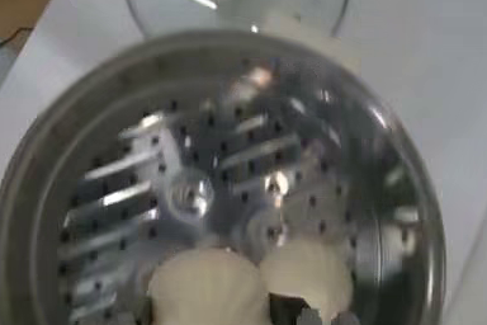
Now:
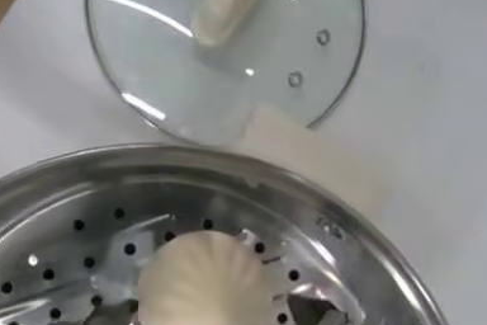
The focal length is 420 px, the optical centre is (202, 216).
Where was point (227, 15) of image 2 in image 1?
out of view
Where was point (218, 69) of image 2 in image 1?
[231, 18]
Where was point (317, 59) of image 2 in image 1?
[312, 4]
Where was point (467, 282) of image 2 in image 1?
[451, 180]
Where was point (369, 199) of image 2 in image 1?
hidden
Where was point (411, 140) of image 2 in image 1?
[395, 66]
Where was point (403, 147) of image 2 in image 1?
[389, 73]
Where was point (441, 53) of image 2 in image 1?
out of view
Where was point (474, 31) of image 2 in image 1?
out of view
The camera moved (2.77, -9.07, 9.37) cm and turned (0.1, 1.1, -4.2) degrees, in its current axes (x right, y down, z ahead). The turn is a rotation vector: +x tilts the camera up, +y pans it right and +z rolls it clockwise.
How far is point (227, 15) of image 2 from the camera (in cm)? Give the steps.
Match in image 1: out of view, so can't triangulate
Depth ≈ 34.7 cm
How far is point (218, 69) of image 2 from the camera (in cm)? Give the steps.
Match in image 1: (231, 18)
Lens distortion: small
With the camera's turn undone = (231, 18) rotated by (-0.1, -1.1, 4.2) degrees = (237, 22)
Parallax in y = 22 - 69 = -47 px
Pixels from centre = 22 - 216 = -194 px
Depth = (focal length * move down - pixels from centre * move ahead) / parallax = (420 * (-9.07) - (-194) * 9.37) / (-47) = (-3809.4 - (-1817.78)) / (-47) = -1991.62 / (-47) = 42.4 cm
